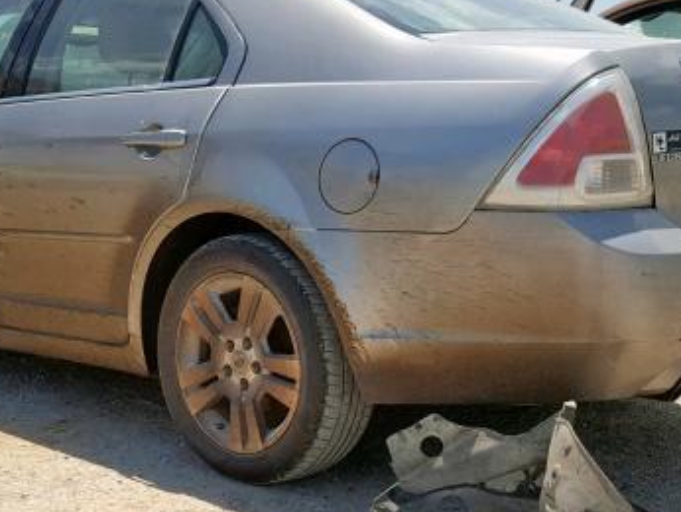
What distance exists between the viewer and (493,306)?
3.10m

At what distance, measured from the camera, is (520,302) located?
3062 mm

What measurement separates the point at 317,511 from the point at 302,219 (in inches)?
32.2

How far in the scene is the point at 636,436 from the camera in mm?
4145

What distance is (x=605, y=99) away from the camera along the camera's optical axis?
3034 mm

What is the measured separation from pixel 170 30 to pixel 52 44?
1.94 feet

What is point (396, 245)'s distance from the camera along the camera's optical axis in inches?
125

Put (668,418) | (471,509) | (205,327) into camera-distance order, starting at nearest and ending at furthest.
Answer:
(471,509)
(205,327)
(668,418)

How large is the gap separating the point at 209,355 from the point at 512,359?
1024mm

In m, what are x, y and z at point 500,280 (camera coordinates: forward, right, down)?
(3.07, 0.40, 0.06)

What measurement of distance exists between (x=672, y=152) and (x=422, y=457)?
99cm

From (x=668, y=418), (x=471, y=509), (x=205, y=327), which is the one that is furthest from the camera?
(x=668, y=418)

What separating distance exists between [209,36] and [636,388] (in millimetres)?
1673

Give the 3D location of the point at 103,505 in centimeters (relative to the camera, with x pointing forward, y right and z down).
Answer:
(350, -68, 71)

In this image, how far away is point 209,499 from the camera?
11.6 ft

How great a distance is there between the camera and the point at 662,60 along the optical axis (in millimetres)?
3210

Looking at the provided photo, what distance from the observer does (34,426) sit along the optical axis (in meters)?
4.31

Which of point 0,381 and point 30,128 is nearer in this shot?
point 30,128

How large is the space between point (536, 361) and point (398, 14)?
109 cm

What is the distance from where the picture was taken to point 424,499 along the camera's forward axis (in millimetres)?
3119

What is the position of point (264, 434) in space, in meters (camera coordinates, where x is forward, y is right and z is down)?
(3.56, -0.22, 0.51)

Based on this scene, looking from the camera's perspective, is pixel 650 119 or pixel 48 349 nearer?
pixel 650 119

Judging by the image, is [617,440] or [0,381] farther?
[0,381]
